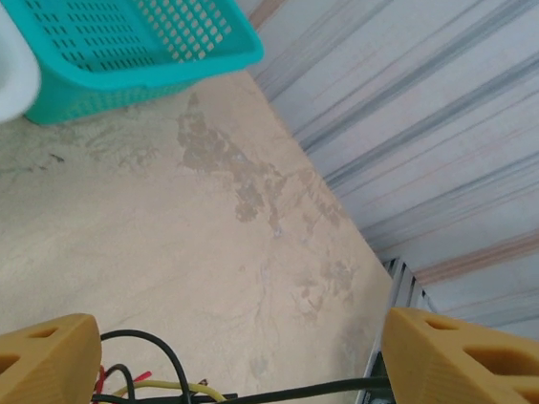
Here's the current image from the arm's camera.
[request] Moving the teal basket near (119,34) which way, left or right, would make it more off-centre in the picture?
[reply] Left.
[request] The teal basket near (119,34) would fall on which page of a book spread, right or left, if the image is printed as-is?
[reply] Left.
